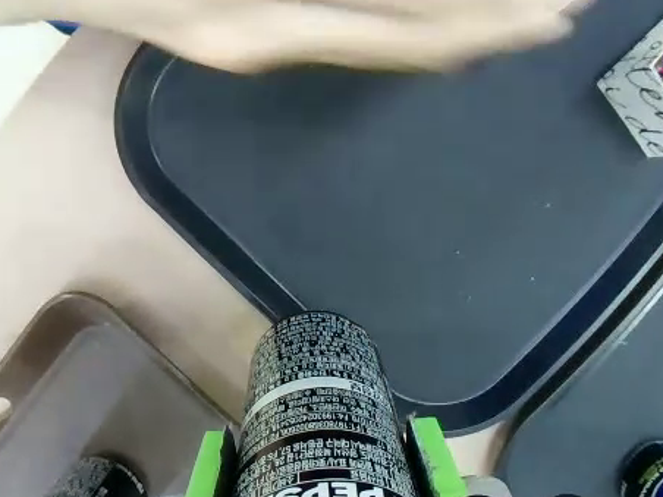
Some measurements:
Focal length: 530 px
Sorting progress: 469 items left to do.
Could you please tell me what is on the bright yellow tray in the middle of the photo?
The tray in the middle is actually dark grey, not bright yellow.
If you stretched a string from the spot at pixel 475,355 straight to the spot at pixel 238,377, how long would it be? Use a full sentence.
Measured in 3D, the distance from the spot at pixel 475,355 to the spot at pixel 238,377 is 126 millimeters.
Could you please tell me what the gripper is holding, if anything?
It is holding a black can covered in white lettering.
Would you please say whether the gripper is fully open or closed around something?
Closed around an object
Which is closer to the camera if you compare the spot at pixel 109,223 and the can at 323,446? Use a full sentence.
Checking the spot at pixel 109,223 against the can at 323,446, the one with less depth is the can at 323,446.
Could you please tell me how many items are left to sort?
469 items
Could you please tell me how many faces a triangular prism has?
Five faces
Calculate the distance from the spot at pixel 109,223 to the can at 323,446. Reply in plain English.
Straight-line distance, the spot at pixel 109,223 to the can at 323,446: 193 millimeters.
